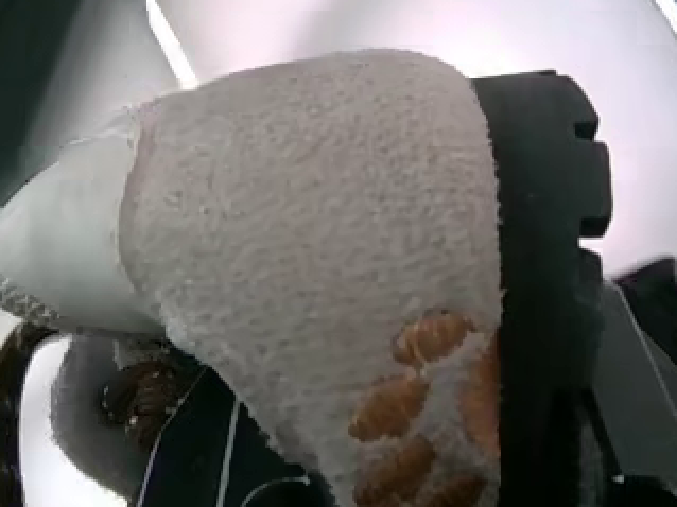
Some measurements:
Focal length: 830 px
Work out how far the point at (514, 234) is from the camera's viewpoint. A rough figure will do. 3 in, roughly.
distance from camera to the point at (529, 126)? A rough figure will do. The camera is 3 in from the point at (529, 126).
Checking: how far is the point at (336, 75) from my camera right now? A rough figure will do. About 3 in from the camera.
